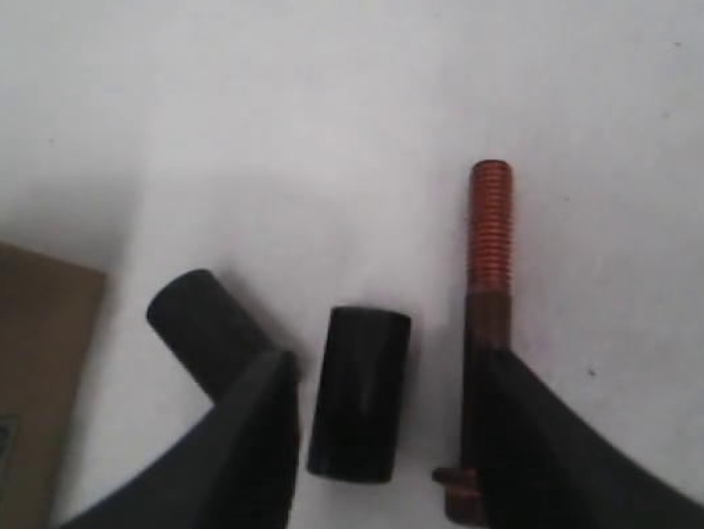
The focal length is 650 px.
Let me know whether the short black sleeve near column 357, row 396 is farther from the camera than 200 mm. no
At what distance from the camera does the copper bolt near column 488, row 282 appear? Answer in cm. I'd say 13.4 cm.
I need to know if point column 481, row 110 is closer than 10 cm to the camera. no
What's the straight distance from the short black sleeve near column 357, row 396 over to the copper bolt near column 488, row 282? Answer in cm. ~3.7 cm
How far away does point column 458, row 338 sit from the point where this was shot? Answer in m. Looks like 0.153 m.
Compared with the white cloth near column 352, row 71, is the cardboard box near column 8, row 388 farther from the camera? no
